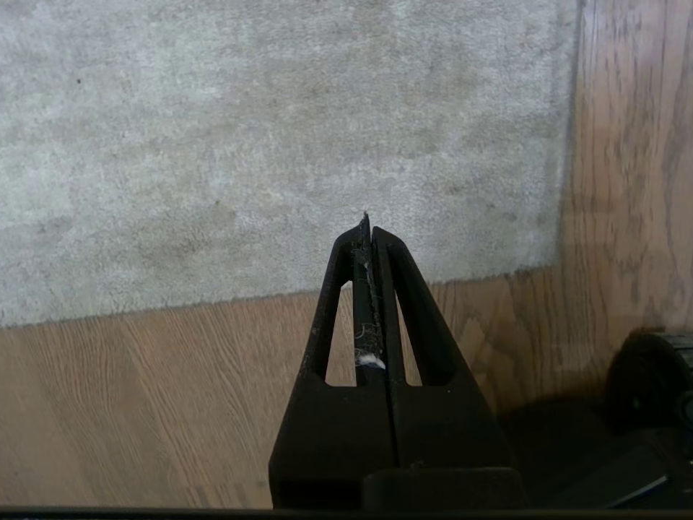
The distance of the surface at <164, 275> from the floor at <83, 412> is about 25.6cm.
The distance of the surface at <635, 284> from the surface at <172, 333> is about 51.8cm.
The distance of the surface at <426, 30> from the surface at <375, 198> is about 15.3cm.
